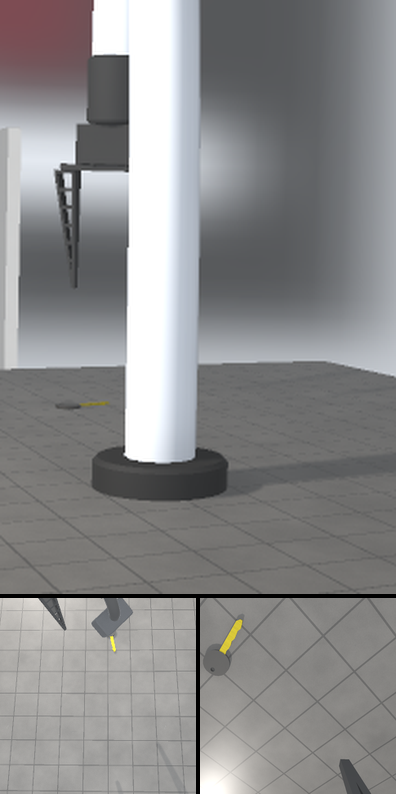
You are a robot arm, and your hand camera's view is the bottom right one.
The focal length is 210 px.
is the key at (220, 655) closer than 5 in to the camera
no
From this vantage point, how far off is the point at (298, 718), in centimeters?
21.8 cm
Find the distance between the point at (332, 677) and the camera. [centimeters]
20.2 cm
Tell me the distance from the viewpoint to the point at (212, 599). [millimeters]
169 mm
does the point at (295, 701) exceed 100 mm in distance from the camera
yes
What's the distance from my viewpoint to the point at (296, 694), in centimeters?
20.7 cm
